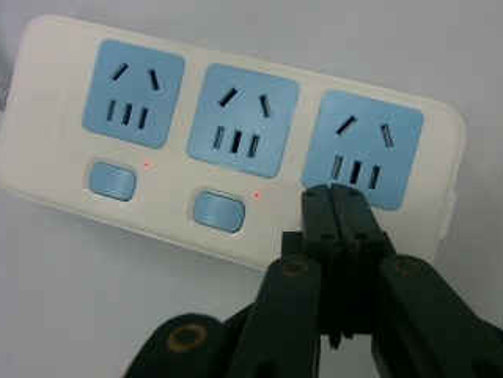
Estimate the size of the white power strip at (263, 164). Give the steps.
Real size ≈ 16.7 cm
Opposite edges: (8, 107), (451, 207)
Size in the image = √((451 − 8)² + (207 − 107)²) = 454 px
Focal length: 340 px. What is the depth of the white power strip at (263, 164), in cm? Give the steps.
Depth = focal length × real size ÷ size in the image = 340 × 16.7 ÷ 454 = 12.5 cm
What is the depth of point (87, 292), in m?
0.158
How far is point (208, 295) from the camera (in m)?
0.151
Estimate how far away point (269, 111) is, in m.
0.118
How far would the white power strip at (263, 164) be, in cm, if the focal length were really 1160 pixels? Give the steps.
Depth = focal length × real size ÷ size in the image = 1160 × 16.7 ÷ 454 = 42.7 cm
